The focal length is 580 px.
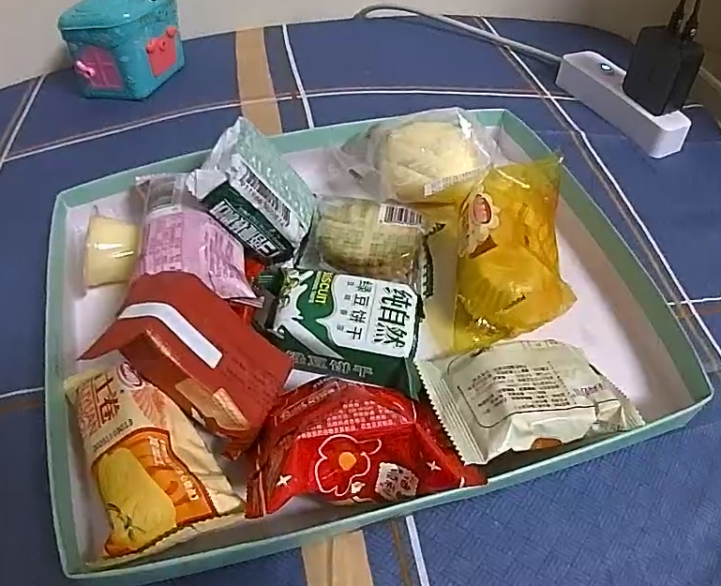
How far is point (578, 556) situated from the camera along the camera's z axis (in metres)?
0.212

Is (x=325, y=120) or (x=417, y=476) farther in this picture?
(x=325, y=120)

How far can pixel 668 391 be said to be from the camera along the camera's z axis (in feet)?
0.854

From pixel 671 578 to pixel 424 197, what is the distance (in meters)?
0.226

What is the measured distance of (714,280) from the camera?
0.326m

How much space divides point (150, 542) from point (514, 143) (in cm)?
32.3

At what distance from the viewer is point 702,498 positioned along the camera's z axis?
0.230 m

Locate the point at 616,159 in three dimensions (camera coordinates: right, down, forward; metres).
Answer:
(0.191, -0.108, 0.400)

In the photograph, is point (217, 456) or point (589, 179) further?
point (589, 179)

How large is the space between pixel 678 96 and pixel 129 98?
1.425 ft

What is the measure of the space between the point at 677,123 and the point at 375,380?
0.346 meters

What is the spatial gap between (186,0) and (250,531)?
486 millimetres

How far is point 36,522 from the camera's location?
0.688 ft

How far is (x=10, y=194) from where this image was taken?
35.9 cm

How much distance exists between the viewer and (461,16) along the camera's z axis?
55.7 cm

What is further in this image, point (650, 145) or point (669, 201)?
point (650, 145)

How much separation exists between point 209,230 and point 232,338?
61 millimetres

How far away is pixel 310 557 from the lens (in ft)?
0.687

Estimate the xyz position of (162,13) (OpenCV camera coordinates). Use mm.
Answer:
(-147, -233, 406)

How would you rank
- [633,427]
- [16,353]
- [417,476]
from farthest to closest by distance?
1. [16,353]
2. [633,427]
3. [417,476]

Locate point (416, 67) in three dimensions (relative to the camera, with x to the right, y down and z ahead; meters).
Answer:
(0.050, -0.193, 0.464)

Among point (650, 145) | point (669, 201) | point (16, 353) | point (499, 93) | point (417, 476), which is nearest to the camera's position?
point (417, 476)

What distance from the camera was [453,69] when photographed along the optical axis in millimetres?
466
